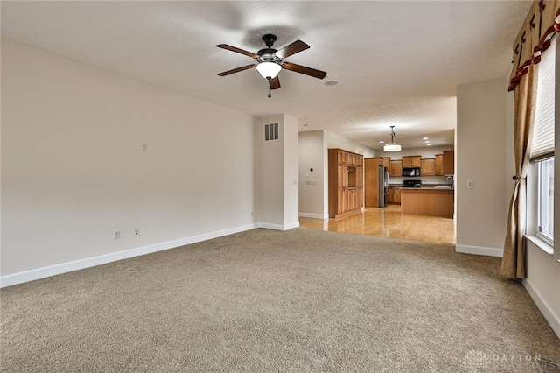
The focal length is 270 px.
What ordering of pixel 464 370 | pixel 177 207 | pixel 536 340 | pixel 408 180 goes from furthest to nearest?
pixel 408 180
pixel 177 207
pixel 536 340
pixel 464 370

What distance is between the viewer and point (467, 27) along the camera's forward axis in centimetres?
279

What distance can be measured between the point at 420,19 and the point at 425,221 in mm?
6180

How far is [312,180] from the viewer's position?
839cm

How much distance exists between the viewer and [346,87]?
4.50m

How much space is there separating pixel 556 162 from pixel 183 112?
194 inches

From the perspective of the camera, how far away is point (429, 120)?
694cm

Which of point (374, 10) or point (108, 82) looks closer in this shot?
point (374, 10)

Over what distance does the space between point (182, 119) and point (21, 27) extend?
92.0 inches

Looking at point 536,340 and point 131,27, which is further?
point 131,27

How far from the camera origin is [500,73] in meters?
3.95

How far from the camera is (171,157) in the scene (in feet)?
15.6

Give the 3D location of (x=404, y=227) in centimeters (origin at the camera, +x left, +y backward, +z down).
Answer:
(-308, -671, 100)

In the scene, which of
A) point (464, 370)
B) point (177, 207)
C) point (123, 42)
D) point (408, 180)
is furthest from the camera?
point (408, 180)

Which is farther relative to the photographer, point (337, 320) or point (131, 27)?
point (131, 27)

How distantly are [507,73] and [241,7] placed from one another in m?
3.91

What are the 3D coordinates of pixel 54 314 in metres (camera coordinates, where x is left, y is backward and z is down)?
(1.98, -2.39, 1.13)

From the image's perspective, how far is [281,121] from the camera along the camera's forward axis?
6316mm

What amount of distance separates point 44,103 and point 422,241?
245 inches

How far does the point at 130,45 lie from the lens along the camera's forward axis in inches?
125

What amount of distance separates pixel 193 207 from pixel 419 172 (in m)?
11.0

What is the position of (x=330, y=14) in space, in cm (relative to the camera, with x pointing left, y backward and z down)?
(-48, -257, -162)

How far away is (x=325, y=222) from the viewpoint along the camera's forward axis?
294 inches
